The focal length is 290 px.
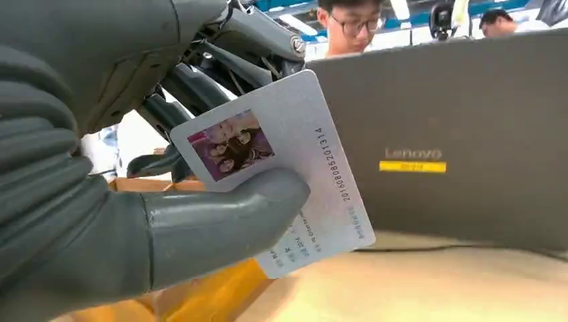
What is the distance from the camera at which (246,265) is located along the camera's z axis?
0.305 metres

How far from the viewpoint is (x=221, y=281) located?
27.1cm
